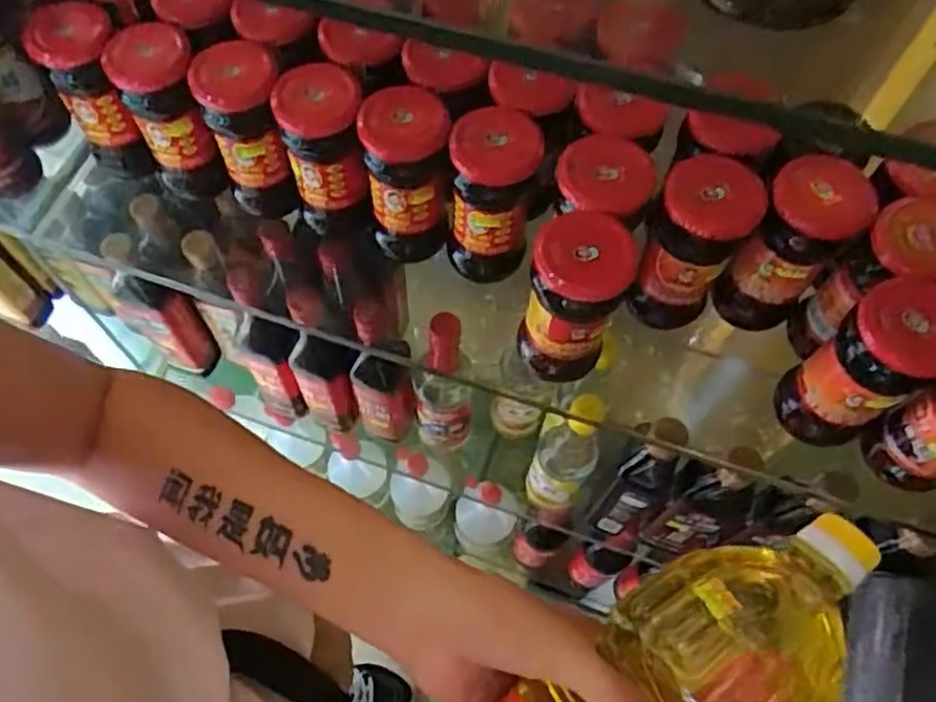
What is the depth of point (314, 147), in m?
0.523
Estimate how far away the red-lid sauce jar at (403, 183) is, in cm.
54.4
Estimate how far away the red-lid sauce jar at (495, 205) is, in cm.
53.2
